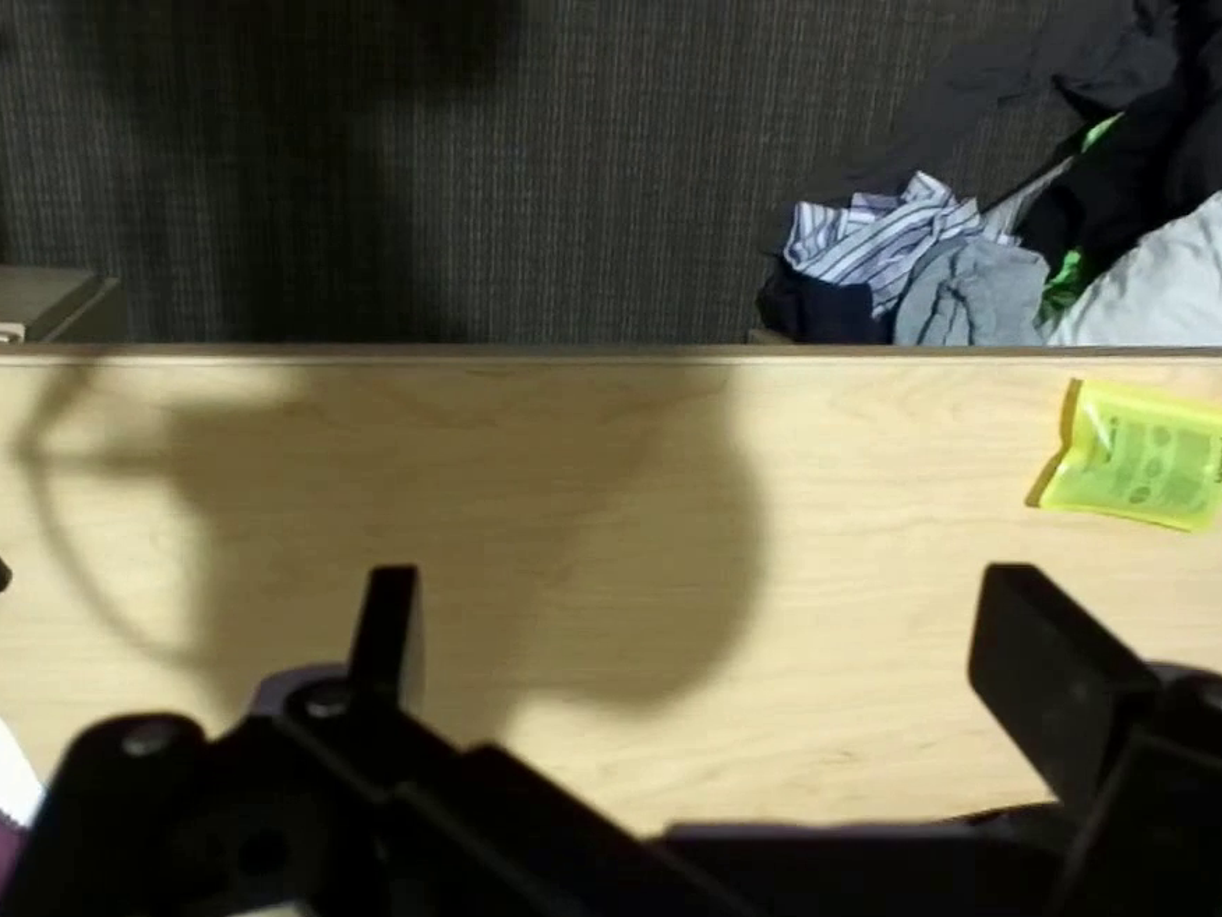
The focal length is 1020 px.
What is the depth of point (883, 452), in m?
0.455
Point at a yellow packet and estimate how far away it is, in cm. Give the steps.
Location: (1148, 454)
Endpoints: (1131, 520), (1157, 390)
Apparent span = √((1157 − 1131)² + (520 − 390)²) = 133 px
Physical span ≈ 6.1 cm
Depth = focal length × physical span / apparent span = 1020 × 6.1 / 133 = 46.8 cm
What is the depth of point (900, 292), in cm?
114.1
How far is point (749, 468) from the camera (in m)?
0.447
